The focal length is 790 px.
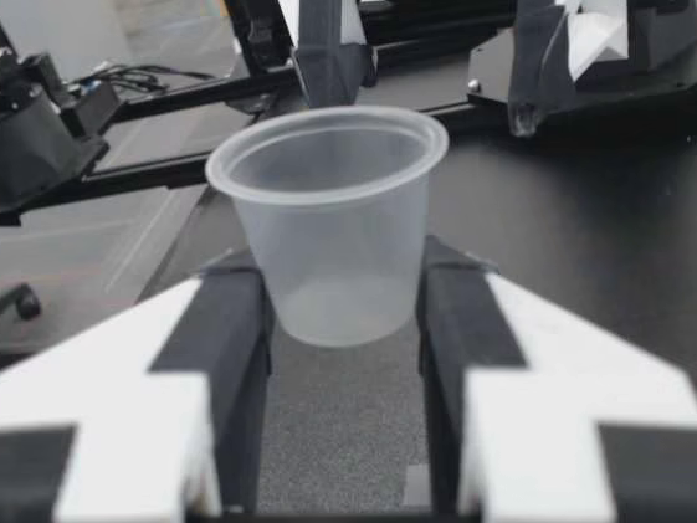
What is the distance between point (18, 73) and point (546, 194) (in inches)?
18.86

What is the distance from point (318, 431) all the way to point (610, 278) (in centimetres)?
16.8

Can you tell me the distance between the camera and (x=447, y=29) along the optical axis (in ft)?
2.440

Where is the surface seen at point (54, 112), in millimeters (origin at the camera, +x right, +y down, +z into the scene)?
(-269, -136, 718)

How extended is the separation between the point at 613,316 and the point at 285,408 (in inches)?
6.50

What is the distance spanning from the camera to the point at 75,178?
708 millimetres

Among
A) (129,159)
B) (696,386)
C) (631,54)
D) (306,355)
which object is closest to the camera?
(696,386)

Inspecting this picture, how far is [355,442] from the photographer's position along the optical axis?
358 mm

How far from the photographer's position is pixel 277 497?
34.3cm

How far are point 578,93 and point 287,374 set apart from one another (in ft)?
0.951

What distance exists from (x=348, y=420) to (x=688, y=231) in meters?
0.209

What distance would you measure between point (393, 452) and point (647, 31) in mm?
339

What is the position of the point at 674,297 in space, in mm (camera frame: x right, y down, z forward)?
(156, 17, 381)

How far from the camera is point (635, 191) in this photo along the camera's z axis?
0.469 metres

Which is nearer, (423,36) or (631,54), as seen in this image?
(631,54)

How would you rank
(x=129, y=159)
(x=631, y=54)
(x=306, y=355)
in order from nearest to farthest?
(x=306, y=355) → (x=631, y=54) → (x=129, y=159)

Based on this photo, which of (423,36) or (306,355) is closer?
(306,355)

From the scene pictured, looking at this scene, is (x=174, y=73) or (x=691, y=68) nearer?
(x=691, y=68)

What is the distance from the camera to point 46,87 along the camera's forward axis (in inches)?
29.13

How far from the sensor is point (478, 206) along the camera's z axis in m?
0.505

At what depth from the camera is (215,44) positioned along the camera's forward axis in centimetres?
358.1

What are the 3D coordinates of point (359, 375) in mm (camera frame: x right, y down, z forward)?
(6, 57, 395)

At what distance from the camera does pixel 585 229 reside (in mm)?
451
